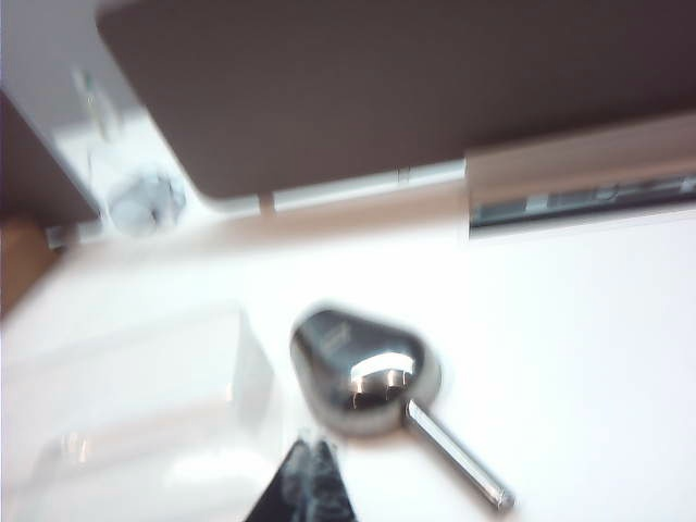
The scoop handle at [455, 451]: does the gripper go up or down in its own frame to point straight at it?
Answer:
Move down.
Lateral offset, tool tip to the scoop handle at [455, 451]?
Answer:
7.9 centimetres right, roughly.
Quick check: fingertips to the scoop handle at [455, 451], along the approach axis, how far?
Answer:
Still 17.7 centimetres.
